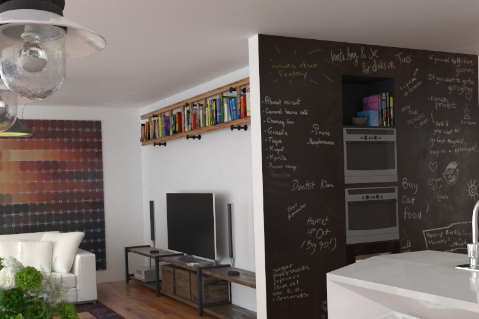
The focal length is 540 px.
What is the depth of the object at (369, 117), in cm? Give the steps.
Edge pixels: (356, 116), (378, 116)
Actual size ≈ 19.1 cm
Apparent size = 378 − 356 = 22 px
Depth = focal length × actual size ÷ apparent size = 540 × 19.1 ÷ 22 = 468.8 cm
